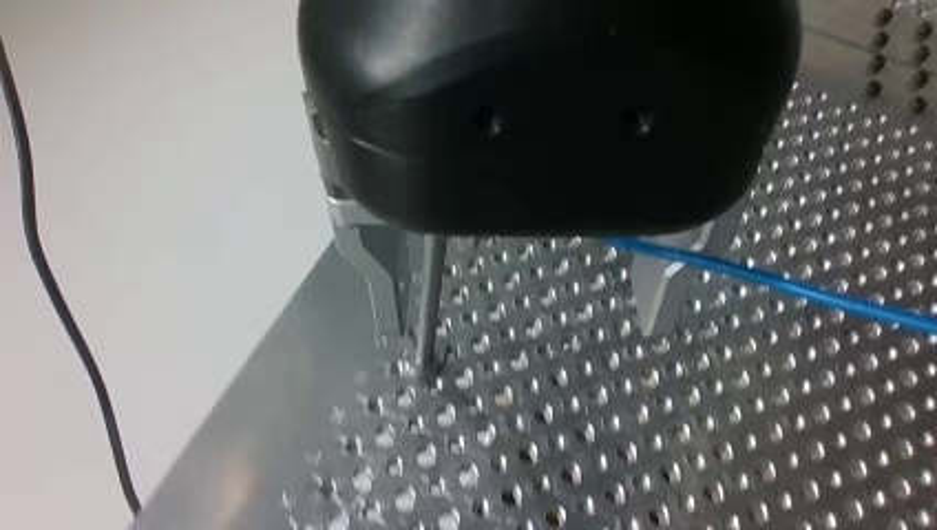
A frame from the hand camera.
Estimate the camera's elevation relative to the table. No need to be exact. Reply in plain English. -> The camera is at 29 centimetres.
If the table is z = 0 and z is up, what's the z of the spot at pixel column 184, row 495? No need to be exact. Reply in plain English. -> Its height is 0 centimetres.
